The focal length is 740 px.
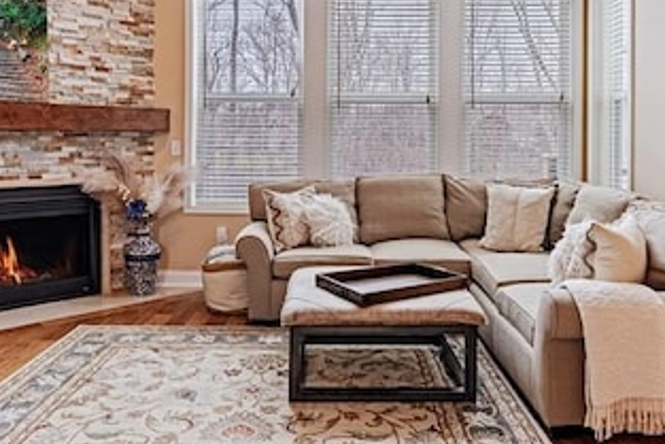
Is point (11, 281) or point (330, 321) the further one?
point (11, 281)

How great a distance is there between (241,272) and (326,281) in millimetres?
1510

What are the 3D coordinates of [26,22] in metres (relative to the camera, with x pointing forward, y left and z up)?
(5.19, 2.13, 1.41)

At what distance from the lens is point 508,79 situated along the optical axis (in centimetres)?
589

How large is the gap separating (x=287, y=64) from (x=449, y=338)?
2.77 metres

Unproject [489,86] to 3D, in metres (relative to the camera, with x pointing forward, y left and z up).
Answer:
(5.91, -1.30, 1.12)

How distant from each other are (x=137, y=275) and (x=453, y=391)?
10.3 feet

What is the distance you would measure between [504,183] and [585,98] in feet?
3.87

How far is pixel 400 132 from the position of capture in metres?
5.98

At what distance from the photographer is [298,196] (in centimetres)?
518

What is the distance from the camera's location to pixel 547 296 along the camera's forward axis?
3.07 meters

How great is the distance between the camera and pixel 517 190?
5.09m

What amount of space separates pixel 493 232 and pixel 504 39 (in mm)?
1815

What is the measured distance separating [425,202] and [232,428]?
2.64 meters

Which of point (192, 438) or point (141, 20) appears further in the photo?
point (141, 20)

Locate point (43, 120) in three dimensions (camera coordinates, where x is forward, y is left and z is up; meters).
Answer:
(5.21, 1.99, 0.72)

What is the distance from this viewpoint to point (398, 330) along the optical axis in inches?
130

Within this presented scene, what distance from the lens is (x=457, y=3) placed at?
5.81 m

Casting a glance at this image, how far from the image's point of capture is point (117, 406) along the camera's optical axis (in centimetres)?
348

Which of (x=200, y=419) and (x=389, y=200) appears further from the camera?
(x=389, y=200)

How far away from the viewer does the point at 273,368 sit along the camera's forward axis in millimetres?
3969
